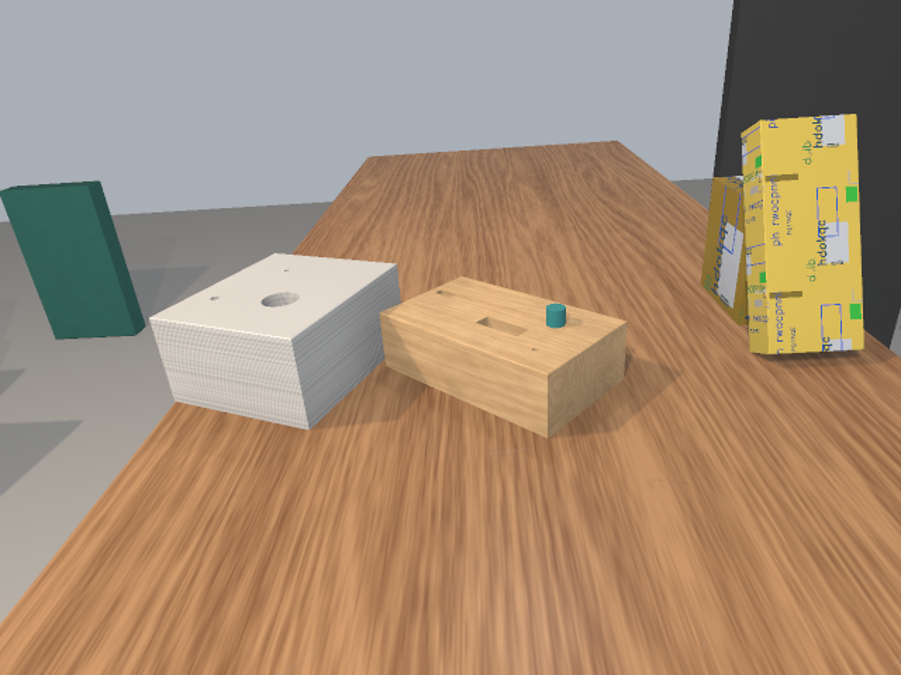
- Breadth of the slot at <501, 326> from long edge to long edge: 1.2 centimetres
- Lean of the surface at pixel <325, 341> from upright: 0 deg
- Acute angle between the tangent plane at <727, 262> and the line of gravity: 0 deg
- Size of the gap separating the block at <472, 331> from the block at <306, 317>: 0.7 centimetres
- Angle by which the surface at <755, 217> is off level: 90 deg
